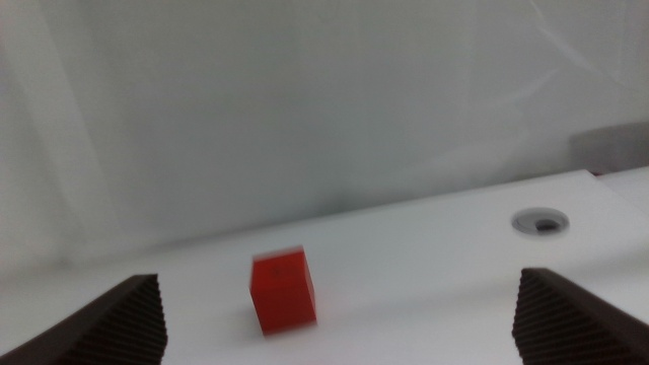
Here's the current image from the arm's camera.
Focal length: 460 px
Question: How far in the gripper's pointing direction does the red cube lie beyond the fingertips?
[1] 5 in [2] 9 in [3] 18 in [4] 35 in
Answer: [2]

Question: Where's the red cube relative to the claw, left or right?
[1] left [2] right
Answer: [1]

